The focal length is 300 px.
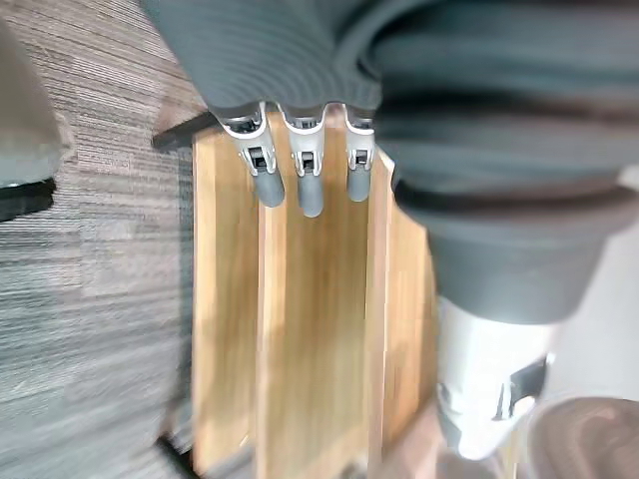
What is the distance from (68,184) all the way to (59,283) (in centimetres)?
14.2

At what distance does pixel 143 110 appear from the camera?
486 mm

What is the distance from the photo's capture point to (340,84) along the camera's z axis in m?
0.074

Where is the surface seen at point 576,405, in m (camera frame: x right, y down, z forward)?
(0.245, 0.156, 0.298)

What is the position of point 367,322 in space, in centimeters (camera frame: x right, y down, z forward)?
(3.5, 6.8, 27.3)

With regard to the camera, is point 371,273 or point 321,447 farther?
point 321,447

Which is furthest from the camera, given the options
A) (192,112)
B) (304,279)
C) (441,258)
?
(192,112)

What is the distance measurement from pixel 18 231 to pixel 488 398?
1.795 feet

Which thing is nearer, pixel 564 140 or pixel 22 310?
pixel 564 140

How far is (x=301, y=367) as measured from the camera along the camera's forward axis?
1.285 feet

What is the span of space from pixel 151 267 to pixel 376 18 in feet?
1.854

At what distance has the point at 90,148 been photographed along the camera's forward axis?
17.31 inches

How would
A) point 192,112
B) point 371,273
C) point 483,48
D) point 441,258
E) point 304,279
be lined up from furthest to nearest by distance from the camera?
point 192,112, point 304,279, point 371,273, point 441,258, point 483,48

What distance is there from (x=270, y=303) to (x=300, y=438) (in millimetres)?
189

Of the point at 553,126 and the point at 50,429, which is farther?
the point at 50,429

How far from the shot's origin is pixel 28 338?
405 millimetres

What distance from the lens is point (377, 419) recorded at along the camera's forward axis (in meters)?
0.266

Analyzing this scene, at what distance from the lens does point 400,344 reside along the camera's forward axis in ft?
0.868

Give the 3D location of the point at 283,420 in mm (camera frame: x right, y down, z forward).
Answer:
(-59, 223, 390)

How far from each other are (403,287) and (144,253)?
448 mm

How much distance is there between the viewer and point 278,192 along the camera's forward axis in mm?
156

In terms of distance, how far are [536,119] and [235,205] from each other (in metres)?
0.508

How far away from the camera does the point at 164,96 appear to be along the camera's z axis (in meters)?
0.507
